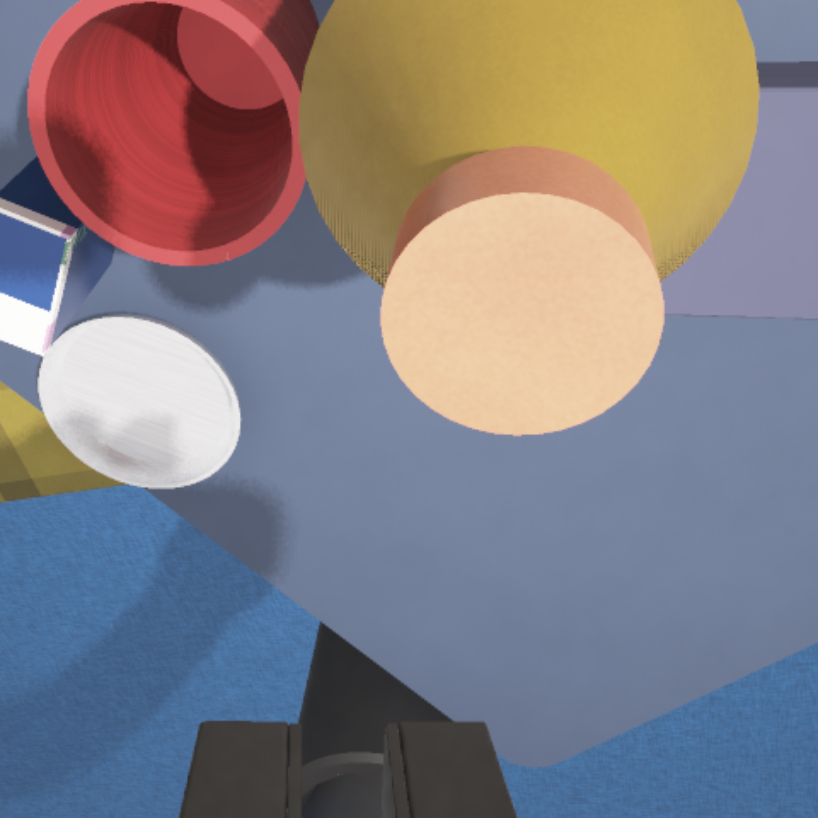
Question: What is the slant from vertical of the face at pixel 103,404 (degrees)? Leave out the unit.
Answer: 90

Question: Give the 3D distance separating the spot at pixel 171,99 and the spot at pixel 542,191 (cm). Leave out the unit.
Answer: 20.0

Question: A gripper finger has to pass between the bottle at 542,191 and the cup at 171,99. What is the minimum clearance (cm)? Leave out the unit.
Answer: 1.1

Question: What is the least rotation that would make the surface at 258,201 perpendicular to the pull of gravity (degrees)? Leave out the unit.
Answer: 84

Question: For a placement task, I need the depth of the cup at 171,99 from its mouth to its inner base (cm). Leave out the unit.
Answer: 7.4

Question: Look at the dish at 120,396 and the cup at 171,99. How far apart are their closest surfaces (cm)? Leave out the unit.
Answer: 7.0

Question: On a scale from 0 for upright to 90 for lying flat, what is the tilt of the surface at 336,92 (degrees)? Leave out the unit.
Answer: 30

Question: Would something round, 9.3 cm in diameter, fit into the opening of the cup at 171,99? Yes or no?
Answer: no

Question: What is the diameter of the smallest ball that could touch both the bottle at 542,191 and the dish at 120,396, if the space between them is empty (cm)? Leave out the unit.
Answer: 11.7

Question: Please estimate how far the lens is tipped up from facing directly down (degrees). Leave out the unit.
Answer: 35

